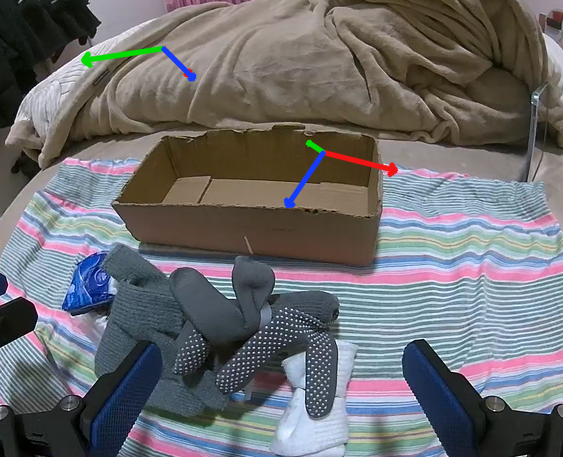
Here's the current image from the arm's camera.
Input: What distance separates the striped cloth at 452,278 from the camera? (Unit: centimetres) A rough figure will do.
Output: 23 cm
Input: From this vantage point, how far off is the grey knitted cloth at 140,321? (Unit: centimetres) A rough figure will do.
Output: 18 cm
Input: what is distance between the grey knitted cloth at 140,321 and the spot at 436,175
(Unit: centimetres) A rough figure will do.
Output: 36 cm
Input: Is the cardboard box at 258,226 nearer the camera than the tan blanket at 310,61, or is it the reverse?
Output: the cardboard box
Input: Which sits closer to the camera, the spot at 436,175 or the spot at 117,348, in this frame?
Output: the spot at 117,348
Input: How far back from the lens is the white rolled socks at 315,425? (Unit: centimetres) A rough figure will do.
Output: 16 cm
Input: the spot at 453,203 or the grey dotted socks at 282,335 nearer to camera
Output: the grey dotted socks at 282,335
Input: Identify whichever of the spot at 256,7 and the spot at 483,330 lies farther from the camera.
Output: the spot at 256,7
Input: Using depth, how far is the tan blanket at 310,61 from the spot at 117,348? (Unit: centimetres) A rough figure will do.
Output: 47 cm
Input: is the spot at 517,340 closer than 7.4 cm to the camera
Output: no
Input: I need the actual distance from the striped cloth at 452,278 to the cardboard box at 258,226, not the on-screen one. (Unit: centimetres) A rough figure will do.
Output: 18 cm
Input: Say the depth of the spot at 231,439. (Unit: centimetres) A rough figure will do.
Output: 18 cm
